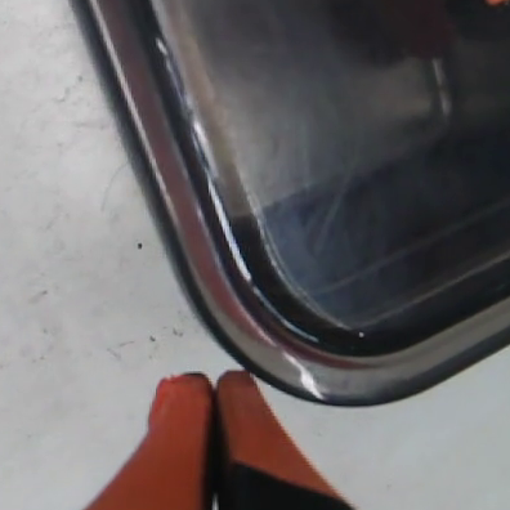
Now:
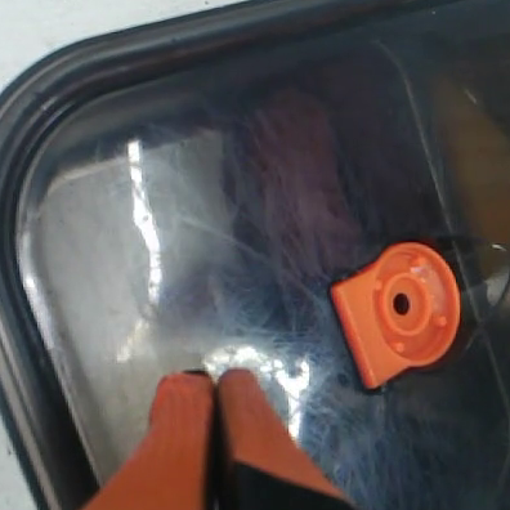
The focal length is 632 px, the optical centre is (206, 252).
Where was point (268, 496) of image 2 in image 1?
on the gripper
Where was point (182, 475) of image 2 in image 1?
on the gripper
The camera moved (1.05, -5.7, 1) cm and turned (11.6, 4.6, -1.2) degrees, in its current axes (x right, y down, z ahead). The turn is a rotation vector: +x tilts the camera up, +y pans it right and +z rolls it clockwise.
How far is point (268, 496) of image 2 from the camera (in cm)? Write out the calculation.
In image 1: it moves with the camera, so can't triangulate
Depth ~ 7.6 cm
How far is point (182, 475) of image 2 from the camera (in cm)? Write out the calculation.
In image 1: it moves with the camera, so can't triangulate
Depth ~ 8.1 cm
